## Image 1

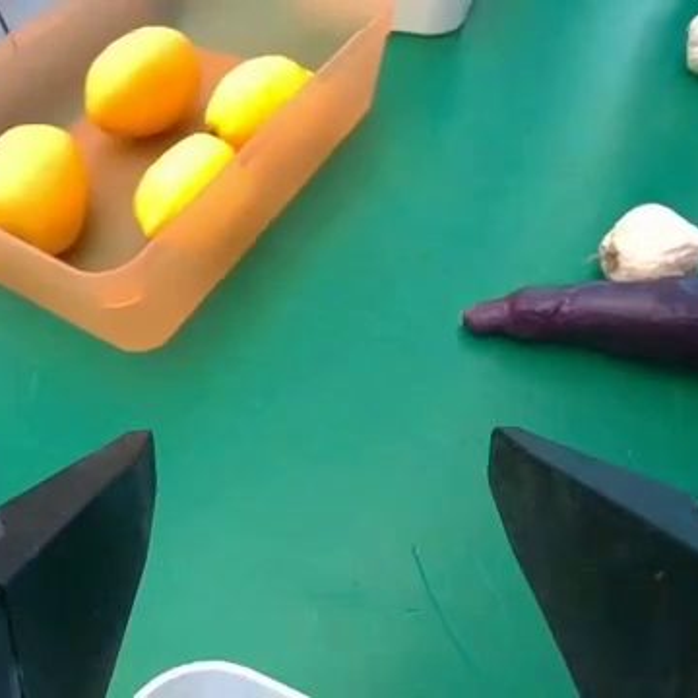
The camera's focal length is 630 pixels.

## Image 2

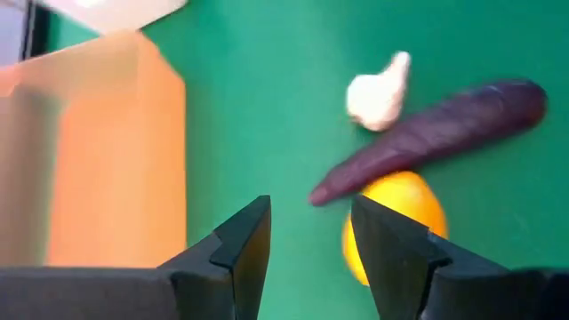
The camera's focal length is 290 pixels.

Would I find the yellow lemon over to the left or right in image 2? right
